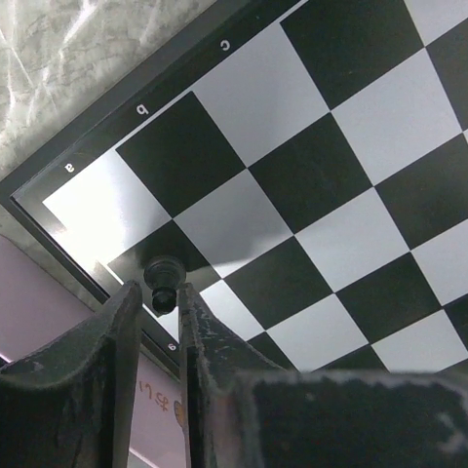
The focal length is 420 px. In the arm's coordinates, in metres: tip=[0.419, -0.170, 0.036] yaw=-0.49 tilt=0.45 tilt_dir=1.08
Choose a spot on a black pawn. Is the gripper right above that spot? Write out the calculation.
Black pawn: at (165, 273)
Going straight down, the gripper lands at: (160, 285)
Gap right in the image ≈ 0.001 m
Gap up in the image ≈ 0.002 m
Image right, in the arm's axes = (cos(yaw), sin(yaw)) = (cos(-0.49), sin(-0.49)) = (0.882, -0.471)
Image up, in the arm's axes = (-sin(yaw), cos(yaw)) = (0.471, 0.882)
Move = gap right · image right + gap up · image up = 0.001 · (0.882, -0.471) + 0.002 · (0.471, 0.882) = (0.002, 0.001) m
New position = tip + move = (0.419, -0.170) + (0.002, 0.001) = (0.421, -0.169) m
Length of the move = √(0.002² + 0.001²) = 0.002 m
Lined up (within 0.02 m)? 0.002 < 0.02, so yes
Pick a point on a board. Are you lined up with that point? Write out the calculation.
Board: at (334, 151)
Going straight down, the gripper lands at: (160, 285)
Gap right in the image ≈ 0.058 m
Gap up in the image ≈ 0.046 m
Image right, in the arm's axes = (cos(yaw), sin(yaw)) = (cos(-0.49), sin(-0.49)) = (0.882, -0.471)
Image up, in the arm's axes = (-sin(yaw), cos(yaw)) = (0.471, 0.882)
Move = gap right · image right + gap up · image up = 0.058 · (0.882, -0.471) + 0.046 · (0.471, 0.882) = (0.073, 0.013) m
New position = tip + move = (0.419, -0.170) + (0.073, 0.013) = (0.492, -0.157) m
Length of the move = √(0.073² + 0.013²) = 0.074 m
Lined up (within 0.02 m)? 0.074 ≥ 0.02, so no
